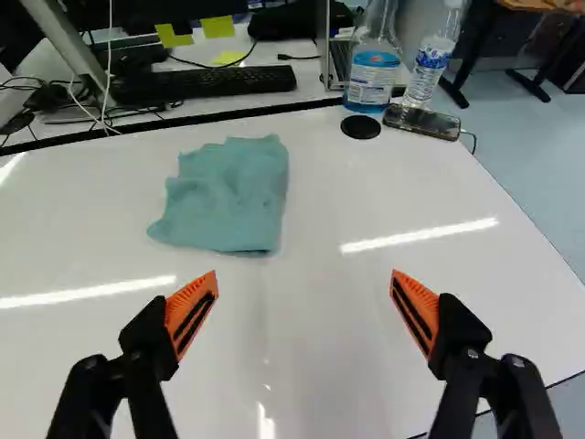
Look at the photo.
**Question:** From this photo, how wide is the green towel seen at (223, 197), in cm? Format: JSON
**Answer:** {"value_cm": 20.0}

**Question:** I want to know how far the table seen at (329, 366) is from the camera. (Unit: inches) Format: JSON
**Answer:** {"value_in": 9.7}

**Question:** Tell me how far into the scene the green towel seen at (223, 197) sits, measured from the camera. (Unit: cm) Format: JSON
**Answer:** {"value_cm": 35.4}

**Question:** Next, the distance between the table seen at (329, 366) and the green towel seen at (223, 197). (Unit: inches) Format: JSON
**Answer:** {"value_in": 11.1}

